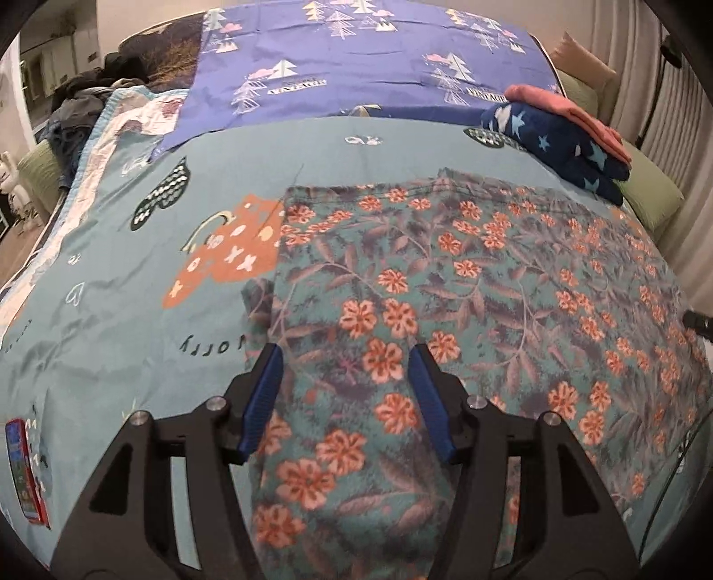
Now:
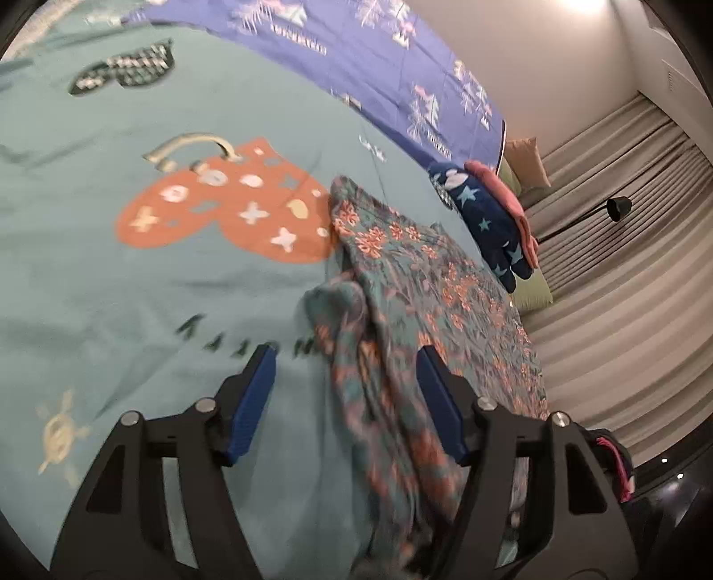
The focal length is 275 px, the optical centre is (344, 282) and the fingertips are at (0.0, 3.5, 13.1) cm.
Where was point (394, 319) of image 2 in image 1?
[301, 298]
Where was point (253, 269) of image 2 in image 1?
[223, 293]
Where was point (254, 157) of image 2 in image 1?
[243, 212]
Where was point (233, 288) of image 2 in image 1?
[209, 312]
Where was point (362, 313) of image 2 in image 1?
[261, 299]
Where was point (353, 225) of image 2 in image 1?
[305, 223]
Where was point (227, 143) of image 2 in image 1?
[228, 212]
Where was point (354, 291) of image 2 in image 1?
[254, 282]
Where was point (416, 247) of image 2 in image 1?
[399, 206]
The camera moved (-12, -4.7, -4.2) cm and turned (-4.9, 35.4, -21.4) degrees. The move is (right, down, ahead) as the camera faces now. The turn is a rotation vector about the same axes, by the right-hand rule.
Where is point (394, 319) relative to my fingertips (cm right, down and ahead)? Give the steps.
In image 1: (301, 298)
Lens distortion: small
With the camera's turn undone = (301, 298) rotated by (4.9, -35.4, 21.4) degrees = (82, 212)
Parallax in x = 82 - 394 = -312 px
Pixels from centre = 82 - 344 = -262 px
Depth = (focal length * move right - pixels from centre * move ahead) / parallax = (275 * (-12) - (-262) * (-4.2)) / (-312) = (-3300 - 1100.4) / (-312) = -4400.4 / (-312) = 14.1 cm
Right of the camera = (x - centre x) * depth / focal length = (394 - 344) * 14.1 / 275 = 2.6 cm
Down from the camera = (y - centre y) * depth / focal length = (319 - 282) * 14.1 / 275 = 1.9 cm
Offset = (right, down, depth) - fingertips = (2.6, 1.9, 14.1) - (0.0, 3.5, 13.1) = (2.6, -1.6, 1.0) cm
Between the fingers? maybe
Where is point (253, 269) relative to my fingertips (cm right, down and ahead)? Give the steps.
In image 1: (223, 293)
Lens distortion: small
With the camera's turn undone = (223, 293) rotated by (4.9, -35.4, 21.4) degrees = (-97, 139)
Parallax in x = -97 - 253 = -350 px
Pixels from centre = -97 - 344 = -441 px
Depth = (focal length * move right - pixels from centre * move ahead) / parallax = (275 * (-12) - (-441) * (-4.2)) / (-350) = (-3300 - 1852.2) / (-350) = -5152.2 / (-350) = 14.7 cm
Right of the camera: about -5.1 cm
Down from the camera: about -0.7 cm
Offset = (right, down, depth) - fingertips = (-5.1, -0.7, 14.7) - (0.0, 3.5, 13.1) = (-5.1, -4.2, 1.6) cm
Between the fingers? no
